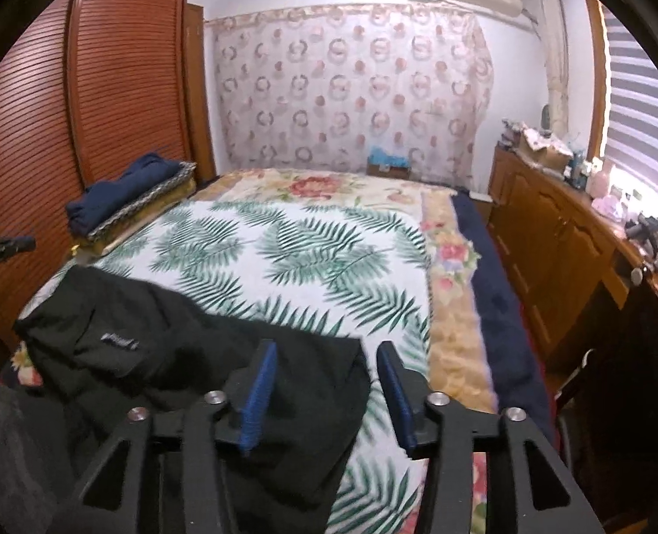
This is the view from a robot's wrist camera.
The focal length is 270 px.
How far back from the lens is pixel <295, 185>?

Around 1.378 m.

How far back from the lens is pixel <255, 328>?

Around 0.254 m.

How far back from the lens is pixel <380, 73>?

Around 1.628 m.

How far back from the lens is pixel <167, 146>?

Around 1.121 m.

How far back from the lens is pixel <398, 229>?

Around 0.425 m.

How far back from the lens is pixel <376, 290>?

Around 0.308 m.

